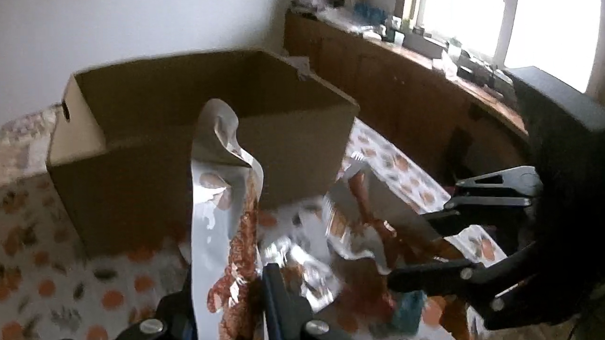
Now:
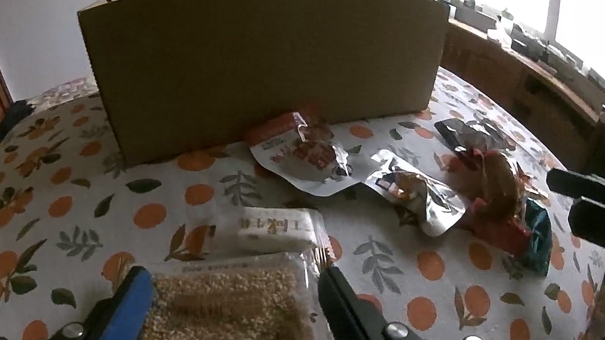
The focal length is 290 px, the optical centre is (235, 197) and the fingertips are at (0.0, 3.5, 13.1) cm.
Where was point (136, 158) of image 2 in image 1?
[98, 252]
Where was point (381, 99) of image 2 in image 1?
[286, 192]
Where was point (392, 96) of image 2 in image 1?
[297, 188]
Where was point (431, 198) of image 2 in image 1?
[307, 289]
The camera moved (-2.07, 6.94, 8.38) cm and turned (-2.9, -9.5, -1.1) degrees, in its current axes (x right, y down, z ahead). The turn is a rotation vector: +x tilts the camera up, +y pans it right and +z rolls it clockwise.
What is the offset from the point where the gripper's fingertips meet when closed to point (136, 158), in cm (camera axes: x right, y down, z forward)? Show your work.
Same point in image 1: (98, 252)
Lens distortion: too large to triangulate
Depth by eye ≈ 20.9 cm
Right of the camera ≈ -7.5 cm
Down from the camera ≈ -3.0 cm
From the fingertips = (right, down, depth) - fingertips = (-7.5, -3.0, 20.9) - (0.0, 3.5, 13.1) = (-7.5, -6.5, 7.8) cm
Between the fingers? no
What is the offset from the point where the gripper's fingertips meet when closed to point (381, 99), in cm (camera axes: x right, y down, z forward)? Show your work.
Same point in image 1: (286, 192)
Lens distortion: too large to triangulate
Depth by eye ≈ 23.1 cm
Right of the camera ≈ 13.4 cm
Down from the camera ≈ -9.0 cm
From the fingertips = (right, down, depth) - fingertips = (13.4, -9.0, 23.1) - (0.0, 3.5, 13.1) = (13.4, -12.5, 10.0) cm
Between the fingers? no
